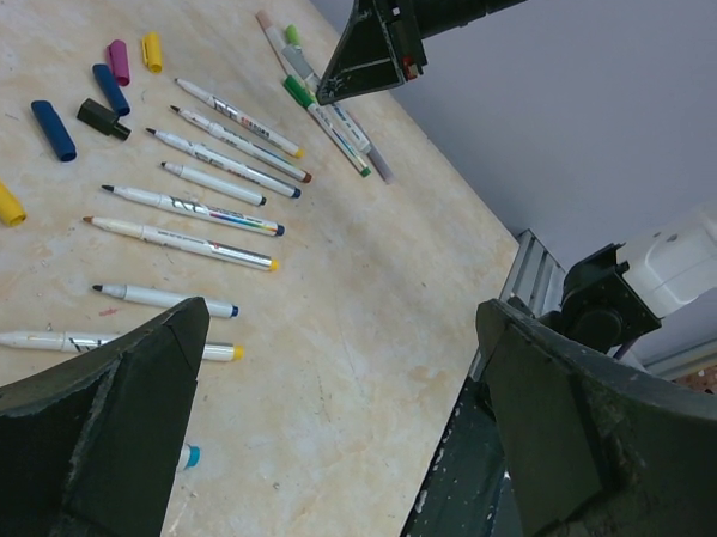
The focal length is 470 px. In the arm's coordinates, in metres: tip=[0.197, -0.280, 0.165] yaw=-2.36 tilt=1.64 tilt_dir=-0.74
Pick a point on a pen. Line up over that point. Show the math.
Pen: at (151, 235)
Where the gripper would land: (172, 458)
Error right in the picture ≈ -0.053 m
Error up in the picture ≈ 0.123 m
Picture right, in the arm's axes = (cos(yaw), sin(yaw)) = (cos(-2.36), sin(-2.36)) = (-0.710, -0.704)
Picture up, in the arm's axes = (-sin(yaw), cos(yaw)) = (0.704, -0.710)
Move = error right * picture right + error up * picture up = -0.053 * (-0.710, -0.704) + 0.123 * (0.704, -0.710) = (0.124, -0.050) m
Goal = tip + move = (0.197, -0.280) + (0.124, -0.050) = (0.321, -0.330) m
Length of the move = sqrt(0.124^2 + (-0.050)^2) = 0.134 m
Lined up before moving (within 0.02 m)? 0.134 >= 0.02, so no
